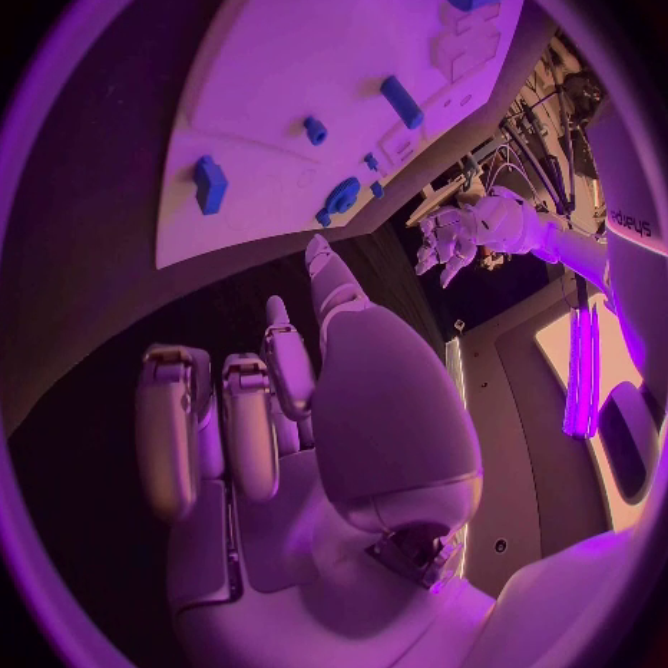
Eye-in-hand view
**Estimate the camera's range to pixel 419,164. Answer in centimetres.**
35.2 centimetres.

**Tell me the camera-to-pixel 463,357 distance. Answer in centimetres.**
238.1 centimetres.

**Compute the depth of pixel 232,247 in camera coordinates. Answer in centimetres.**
20.6 centimetres.

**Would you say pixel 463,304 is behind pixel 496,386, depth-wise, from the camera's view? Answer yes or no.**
Yes.

